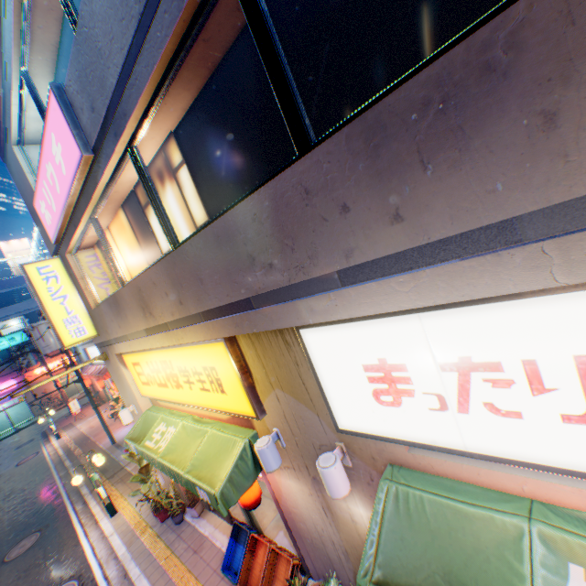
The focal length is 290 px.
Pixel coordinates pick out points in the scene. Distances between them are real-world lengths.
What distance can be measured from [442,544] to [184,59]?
512 centimetres

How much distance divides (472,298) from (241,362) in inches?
133

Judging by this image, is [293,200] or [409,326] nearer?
[409,326]

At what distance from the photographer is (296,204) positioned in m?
2.50

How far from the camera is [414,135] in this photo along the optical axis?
1.76 meters

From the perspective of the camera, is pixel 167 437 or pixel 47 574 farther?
pixel 47 574

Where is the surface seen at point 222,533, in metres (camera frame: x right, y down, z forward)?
(-1.88, 6.36, 7.76)

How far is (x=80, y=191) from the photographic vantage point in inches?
221

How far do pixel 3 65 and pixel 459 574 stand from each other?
10.6 m

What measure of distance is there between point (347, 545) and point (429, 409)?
11.3 feet

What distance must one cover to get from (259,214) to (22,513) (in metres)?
19.5

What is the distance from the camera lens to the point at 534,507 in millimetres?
2285

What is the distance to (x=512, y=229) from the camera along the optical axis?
1621mm

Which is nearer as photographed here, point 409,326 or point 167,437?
point 409,326

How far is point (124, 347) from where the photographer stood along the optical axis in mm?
7438

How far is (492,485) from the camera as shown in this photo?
8.39 feet

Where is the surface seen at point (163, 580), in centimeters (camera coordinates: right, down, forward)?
(-313, 696, 708)

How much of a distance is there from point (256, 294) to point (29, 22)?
6.26m

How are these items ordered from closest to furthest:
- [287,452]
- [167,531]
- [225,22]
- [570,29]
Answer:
[570,29], [225,22], [287,452], [167,531]

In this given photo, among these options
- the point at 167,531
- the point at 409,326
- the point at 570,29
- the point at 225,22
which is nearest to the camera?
the point at 570,29

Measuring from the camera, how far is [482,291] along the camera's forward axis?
71.7 inches

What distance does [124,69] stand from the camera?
3375 mm

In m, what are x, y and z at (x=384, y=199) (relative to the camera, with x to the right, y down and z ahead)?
(0.62, -0.64, 2.01)
